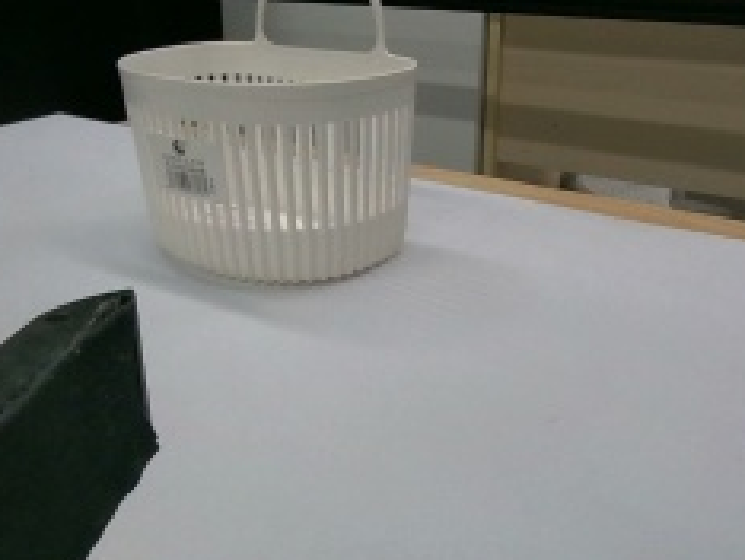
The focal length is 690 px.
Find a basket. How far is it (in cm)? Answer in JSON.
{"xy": [269, 122], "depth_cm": 30.6}
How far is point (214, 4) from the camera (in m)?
1.49
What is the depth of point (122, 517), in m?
0.21
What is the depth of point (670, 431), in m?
0.25
